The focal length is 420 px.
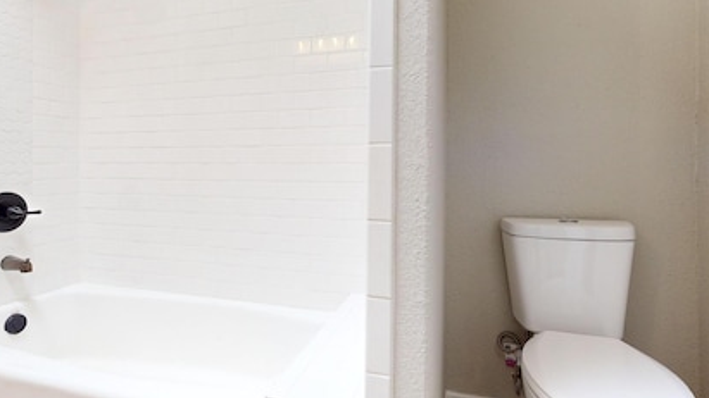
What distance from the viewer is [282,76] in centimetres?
177

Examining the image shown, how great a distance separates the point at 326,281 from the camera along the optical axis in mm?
1827

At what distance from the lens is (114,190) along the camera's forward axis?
208 cm

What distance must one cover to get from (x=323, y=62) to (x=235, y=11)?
0.49m

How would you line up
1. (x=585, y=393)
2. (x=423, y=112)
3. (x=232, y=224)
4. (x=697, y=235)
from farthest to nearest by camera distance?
(x=232, y=224), (x=697, y=235), (x=585, y=393), (x=423, y=112)

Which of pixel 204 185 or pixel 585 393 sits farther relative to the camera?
pixel 204 185

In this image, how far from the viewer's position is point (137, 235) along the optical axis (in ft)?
6.75

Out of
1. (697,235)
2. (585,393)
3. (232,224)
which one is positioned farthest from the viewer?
(232,224)

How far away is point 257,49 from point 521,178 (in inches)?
48.1

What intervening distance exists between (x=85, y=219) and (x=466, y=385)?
1973 mm

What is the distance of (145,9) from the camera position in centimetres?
192

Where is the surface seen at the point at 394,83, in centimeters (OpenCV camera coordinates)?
(7, -22, 79)

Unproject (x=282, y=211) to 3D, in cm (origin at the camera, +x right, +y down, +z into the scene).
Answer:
(-32, 4, 185)

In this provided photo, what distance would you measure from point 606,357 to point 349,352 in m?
0.77

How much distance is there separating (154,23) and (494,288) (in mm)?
1934

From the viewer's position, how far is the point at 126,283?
2106mm

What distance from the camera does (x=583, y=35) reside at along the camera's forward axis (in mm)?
1544

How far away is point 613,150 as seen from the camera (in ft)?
5.15

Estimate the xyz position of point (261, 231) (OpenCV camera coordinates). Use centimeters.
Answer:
(-42, 14, 189)

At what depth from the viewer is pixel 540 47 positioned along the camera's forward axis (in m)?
1.58

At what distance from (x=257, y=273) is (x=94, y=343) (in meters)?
0.89

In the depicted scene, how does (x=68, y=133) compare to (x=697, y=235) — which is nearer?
(x=697, y=235)

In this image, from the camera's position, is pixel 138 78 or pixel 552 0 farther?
pixel 138 78
